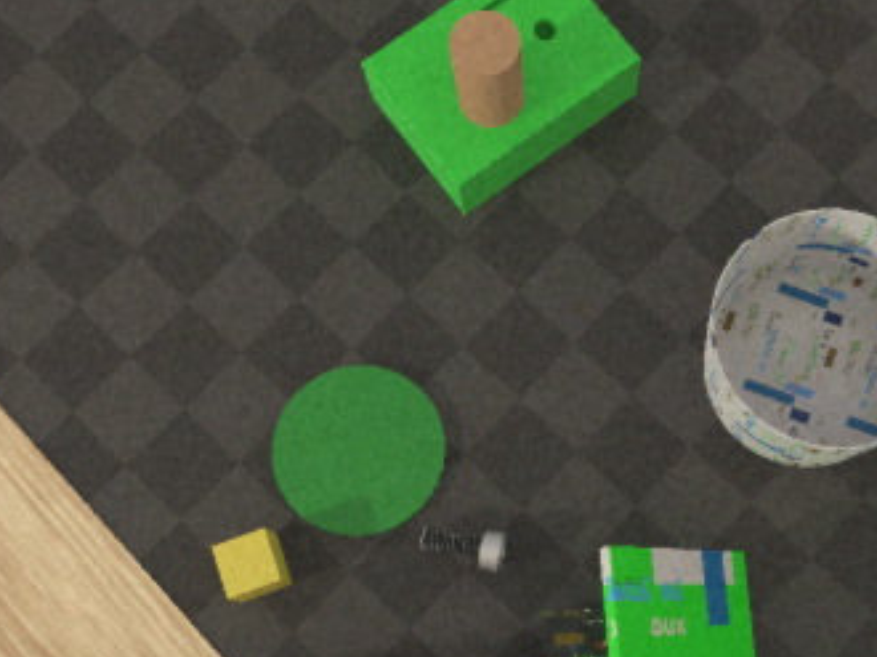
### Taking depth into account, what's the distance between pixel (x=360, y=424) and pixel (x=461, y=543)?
about 3 inches

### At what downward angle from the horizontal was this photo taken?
about 73 deg

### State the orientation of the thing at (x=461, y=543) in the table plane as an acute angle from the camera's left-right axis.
about 12 deg

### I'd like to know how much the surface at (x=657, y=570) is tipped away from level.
about 47 deg

